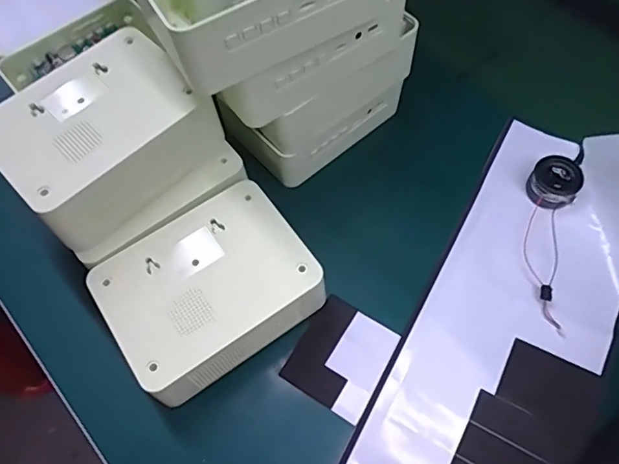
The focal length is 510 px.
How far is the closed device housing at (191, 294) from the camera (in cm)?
36.5
